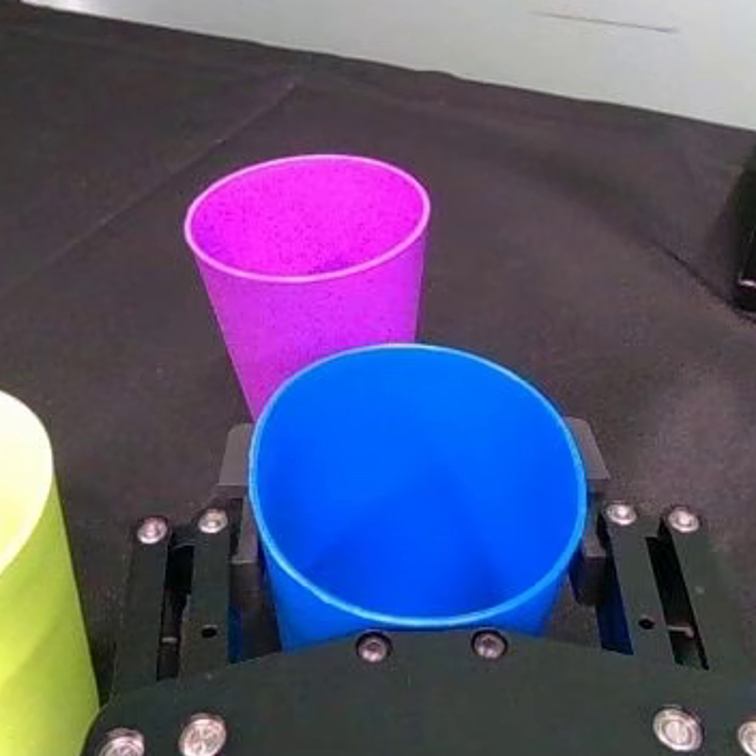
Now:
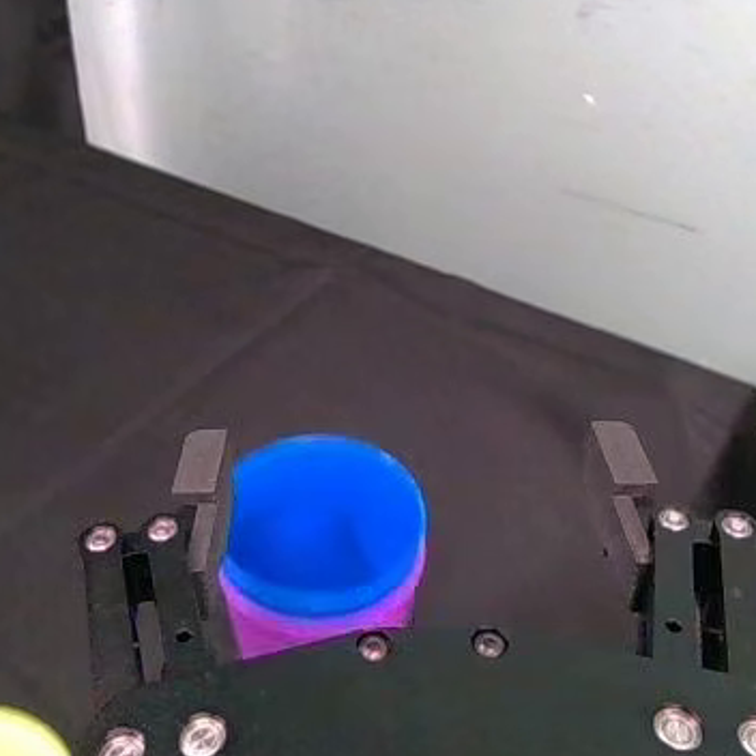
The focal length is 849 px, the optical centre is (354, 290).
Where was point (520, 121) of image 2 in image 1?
out of view
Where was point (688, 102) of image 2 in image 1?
out of view
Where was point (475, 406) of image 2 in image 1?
[466, 173]
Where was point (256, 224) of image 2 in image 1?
[213, 49]
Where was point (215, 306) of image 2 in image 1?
[176, 118]
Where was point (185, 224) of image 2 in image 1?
[136, 56]
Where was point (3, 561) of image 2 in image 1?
out of view
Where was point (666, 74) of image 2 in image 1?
out of view
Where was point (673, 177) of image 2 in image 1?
out of view
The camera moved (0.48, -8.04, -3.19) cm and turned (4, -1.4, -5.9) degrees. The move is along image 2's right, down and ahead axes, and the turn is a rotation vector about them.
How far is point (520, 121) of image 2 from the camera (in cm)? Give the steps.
Same point in image 1: out of view, so can't triangulate
Depth by eye ≈ 76.1 cm
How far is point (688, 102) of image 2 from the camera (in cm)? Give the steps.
Same point in image 1: out of view, so can't triangulate
Depth by eye ≈ 66.5 cm
